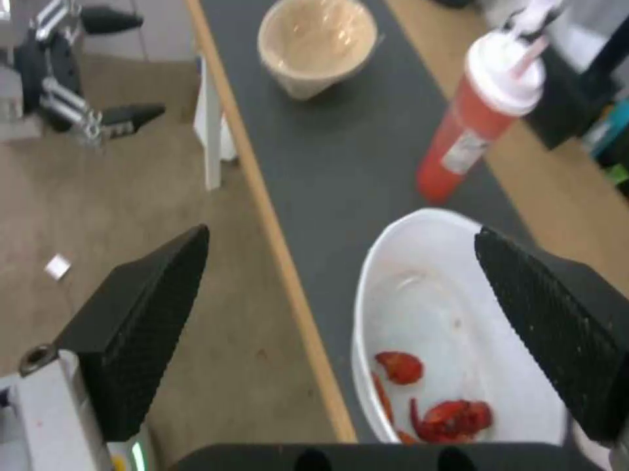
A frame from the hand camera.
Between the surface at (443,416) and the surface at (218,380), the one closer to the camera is the surface at (443,416).
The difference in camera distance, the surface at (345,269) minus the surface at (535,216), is -114 millimeters.
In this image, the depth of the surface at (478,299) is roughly 413 millimeters.
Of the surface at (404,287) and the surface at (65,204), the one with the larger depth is the surface at (65,204).
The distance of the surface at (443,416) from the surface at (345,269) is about 176 millimeters.
